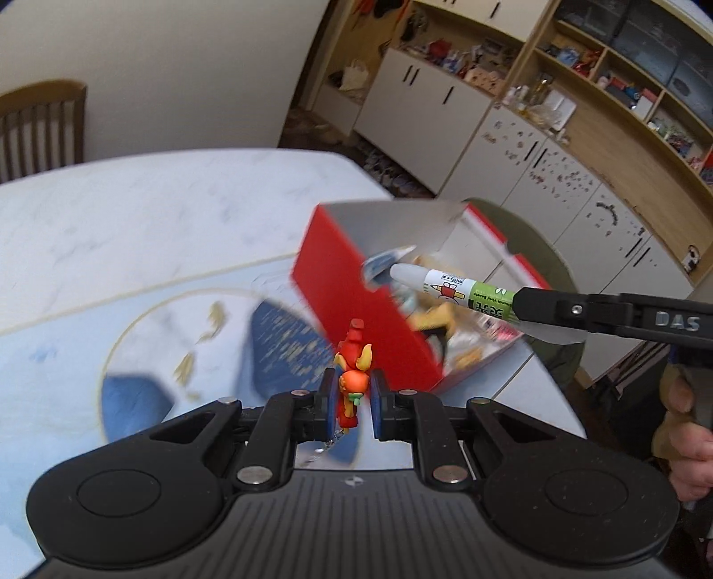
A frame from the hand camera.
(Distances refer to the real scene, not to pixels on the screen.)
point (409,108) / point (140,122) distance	1826 mm.
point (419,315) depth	374 mm.
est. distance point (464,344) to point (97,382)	410 mm.
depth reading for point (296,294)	379 mm.
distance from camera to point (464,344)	409 mm.
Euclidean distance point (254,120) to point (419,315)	1200 mm.
